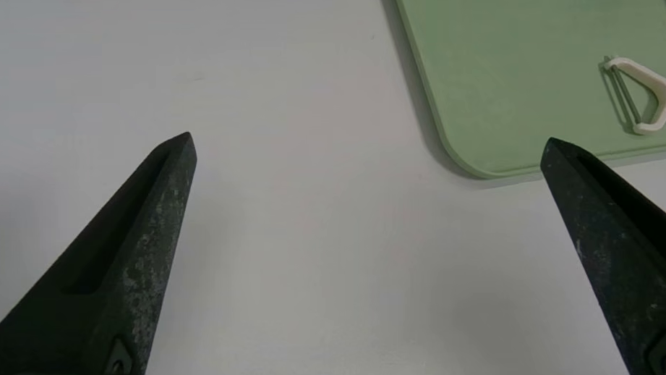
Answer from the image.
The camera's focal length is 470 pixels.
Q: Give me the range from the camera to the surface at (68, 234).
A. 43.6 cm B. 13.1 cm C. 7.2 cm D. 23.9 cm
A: D
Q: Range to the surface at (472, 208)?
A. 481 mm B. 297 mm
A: B
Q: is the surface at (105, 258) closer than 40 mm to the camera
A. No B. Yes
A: A
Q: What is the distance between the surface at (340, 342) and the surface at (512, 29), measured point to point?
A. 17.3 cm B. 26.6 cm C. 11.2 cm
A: B
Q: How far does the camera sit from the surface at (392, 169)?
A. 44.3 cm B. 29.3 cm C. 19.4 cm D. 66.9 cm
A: B
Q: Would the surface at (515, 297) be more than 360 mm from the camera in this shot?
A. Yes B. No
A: B
